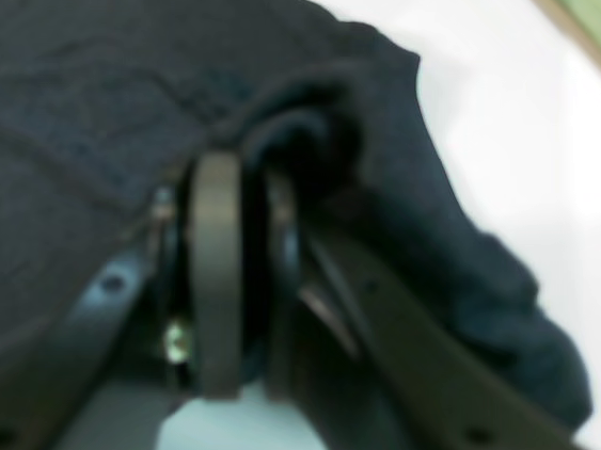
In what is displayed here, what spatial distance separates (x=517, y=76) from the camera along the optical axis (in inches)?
9.19

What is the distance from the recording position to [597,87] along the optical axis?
226 mm

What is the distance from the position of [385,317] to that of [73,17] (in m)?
0.26

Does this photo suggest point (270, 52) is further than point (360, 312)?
Yes

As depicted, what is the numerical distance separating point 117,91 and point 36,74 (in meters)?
0.04

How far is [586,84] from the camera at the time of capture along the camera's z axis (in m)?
0.23

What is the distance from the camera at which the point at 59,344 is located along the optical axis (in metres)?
0.07

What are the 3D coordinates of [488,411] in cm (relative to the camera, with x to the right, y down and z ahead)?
(2.0, 2.0, 6.4)

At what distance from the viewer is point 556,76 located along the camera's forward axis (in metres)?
0.23

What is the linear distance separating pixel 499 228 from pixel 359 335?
0.490ft

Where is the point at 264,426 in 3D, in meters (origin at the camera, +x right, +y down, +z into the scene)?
(-0.013, 0.067, 0.194)

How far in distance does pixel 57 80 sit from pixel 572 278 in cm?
22.7

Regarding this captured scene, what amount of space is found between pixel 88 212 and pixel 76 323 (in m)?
0.18

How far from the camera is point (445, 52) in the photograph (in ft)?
0.80

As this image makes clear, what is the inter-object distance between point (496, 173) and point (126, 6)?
0.18 metres

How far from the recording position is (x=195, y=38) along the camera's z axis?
0.26 metres

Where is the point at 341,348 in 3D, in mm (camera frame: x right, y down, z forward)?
(5, 17, 79)

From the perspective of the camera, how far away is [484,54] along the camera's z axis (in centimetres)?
24.0

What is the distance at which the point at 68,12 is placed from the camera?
275 millimetres
